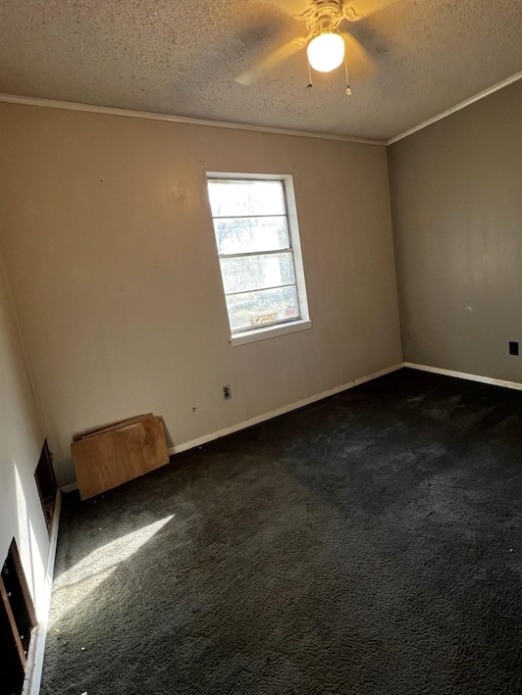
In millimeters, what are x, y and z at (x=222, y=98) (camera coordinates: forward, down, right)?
(2324, -1811, -274)

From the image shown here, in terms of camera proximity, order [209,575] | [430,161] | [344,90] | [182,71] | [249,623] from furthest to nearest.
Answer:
[430,161]
[344,90]
[182,71]
[209,575]
[249,623]

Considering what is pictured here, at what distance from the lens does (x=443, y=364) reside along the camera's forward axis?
12.0ft

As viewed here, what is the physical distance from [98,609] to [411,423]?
2323mm

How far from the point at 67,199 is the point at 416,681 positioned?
3003 millimetres

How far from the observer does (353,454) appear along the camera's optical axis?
247cm

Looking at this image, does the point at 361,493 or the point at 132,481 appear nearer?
the point at 361,493

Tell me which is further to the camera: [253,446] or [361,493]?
[253,446]

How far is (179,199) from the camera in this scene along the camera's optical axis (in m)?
2.63

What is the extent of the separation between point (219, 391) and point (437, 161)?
3105mm

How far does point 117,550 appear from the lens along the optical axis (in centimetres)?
193

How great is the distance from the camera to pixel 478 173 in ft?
9.40

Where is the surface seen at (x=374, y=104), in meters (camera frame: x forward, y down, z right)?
(2.62, -2.05, 0.96)

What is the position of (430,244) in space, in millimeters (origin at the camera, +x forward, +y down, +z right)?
(3448, -1121, 1836)

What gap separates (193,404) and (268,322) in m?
1.02

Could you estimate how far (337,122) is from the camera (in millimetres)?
2913

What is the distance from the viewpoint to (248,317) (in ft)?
10.3

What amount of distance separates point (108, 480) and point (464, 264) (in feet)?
11.9

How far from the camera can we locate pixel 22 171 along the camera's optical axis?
2178 millimetres

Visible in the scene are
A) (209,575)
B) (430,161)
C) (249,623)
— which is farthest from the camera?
(430,161)

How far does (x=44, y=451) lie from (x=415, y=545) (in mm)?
2349

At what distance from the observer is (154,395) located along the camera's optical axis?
9.00 feet

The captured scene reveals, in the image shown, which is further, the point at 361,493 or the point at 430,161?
the point at 430,161
